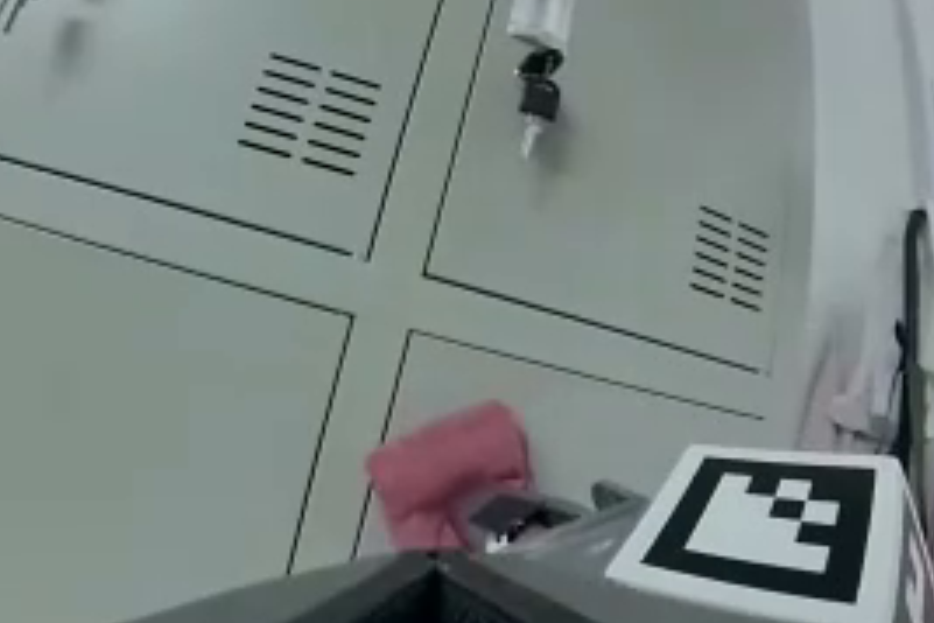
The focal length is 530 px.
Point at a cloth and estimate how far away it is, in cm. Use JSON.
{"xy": [453, 467], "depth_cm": 25.4}
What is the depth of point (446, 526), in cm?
24.6
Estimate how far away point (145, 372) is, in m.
0.251
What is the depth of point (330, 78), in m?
0.286
